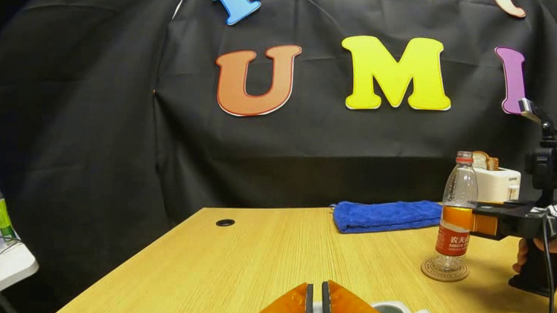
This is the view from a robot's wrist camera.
Input: How far from the spot at column 277, row 174 is the round coaster near column 444, row 270? Give it in centimeters. Format: JSON
Output: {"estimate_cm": 58.6}
Input: I'd like the distance from the camera to the round coaster near column 444, row 270. Give it in centimeters. Format: JSON
Output: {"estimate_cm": 28.9}
Input: Could you check which is nearer to the camera, the spot at column 496, row 211 or the spot at column 365, row 122? Format: JSON
Output: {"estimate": "spot at column 496, row 211"}
Input: Quick check: how far is the spot at column 313, row 203 from the spot at column 365, row 122? Give it in centimeters. Format: JSON
Output: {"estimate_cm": 34.3}
Input: Say how far the spot at column 442, row 151 is from the spot at column 337, row 215. Give it in centimeters. Format: JSON
Output: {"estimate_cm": 42.2}
Input: What distance separates the spot at column 496, row 211 from the spot at column 266, row 75? Give it in centimeters. Format: JSON
Output: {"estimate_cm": 78.6}
